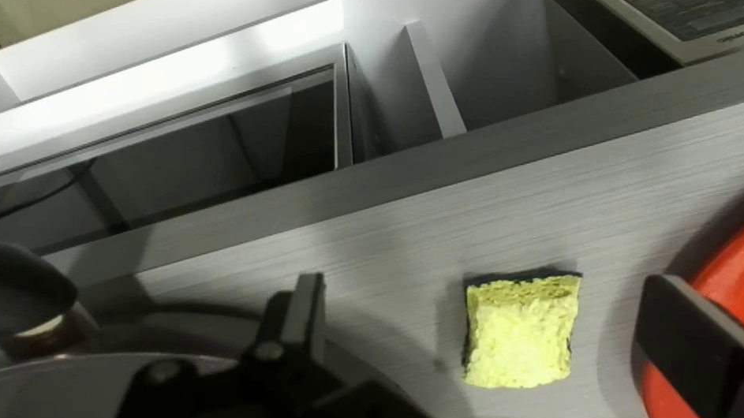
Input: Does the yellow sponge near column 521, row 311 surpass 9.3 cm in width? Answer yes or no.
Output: No
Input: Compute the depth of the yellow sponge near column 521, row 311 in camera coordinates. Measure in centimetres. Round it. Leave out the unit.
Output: 27
